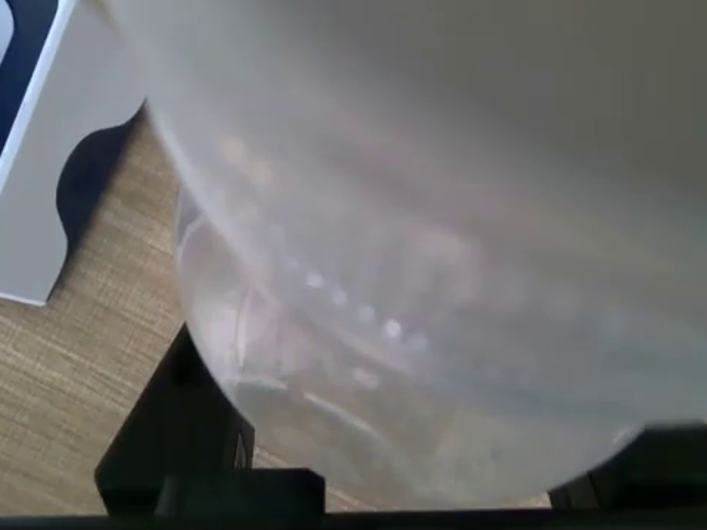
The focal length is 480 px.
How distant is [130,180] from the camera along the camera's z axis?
190mm

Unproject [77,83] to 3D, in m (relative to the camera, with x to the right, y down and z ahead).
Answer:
(-0.090, -0.059, 0.150)

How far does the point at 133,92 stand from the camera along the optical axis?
0.596 ft

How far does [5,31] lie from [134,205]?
0.073 m

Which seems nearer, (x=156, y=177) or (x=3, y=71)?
(x=3, y=71)

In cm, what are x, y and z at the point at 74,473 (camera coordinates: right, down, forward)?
(-10.7, 8.0, 17.6)

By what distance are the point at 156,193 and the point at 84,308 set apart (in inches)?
2.12

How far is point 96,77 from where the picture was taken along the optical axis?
15.8 centimetres

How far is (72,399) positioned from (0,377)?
0.030m

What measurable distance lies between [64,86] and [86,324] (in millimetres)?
90

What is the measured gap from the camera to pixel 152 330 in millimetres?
184

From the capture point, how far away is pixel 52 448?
177 millimetres

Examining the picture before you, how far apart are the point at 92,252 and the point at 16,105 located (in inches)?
2.66

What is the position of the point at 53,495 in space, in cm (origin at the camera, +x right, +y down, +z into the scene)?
(-11.4, 8.8, 17.4)

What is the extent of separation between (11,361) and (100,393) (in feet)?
0.124

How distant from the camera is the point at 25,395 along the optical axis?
0.178m

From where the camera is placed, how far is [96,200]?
0.612 feet

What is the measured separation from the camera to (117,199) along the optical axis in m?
0.189

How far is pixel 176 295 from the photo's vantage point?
0.614ft
